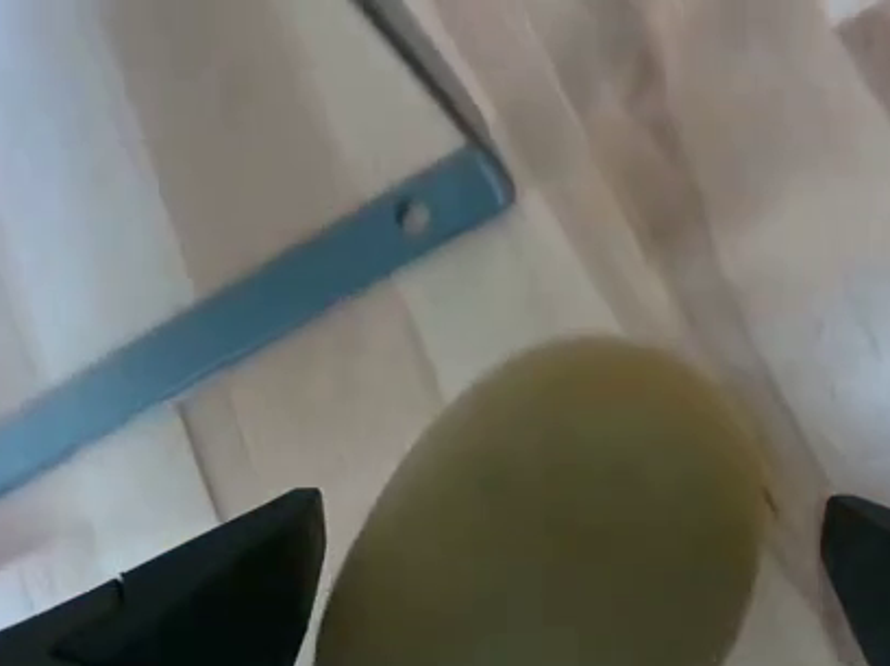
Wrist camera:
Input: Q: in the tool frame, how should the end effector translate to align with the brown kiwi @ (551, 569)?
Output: left by 4 mm, down by 5 mm
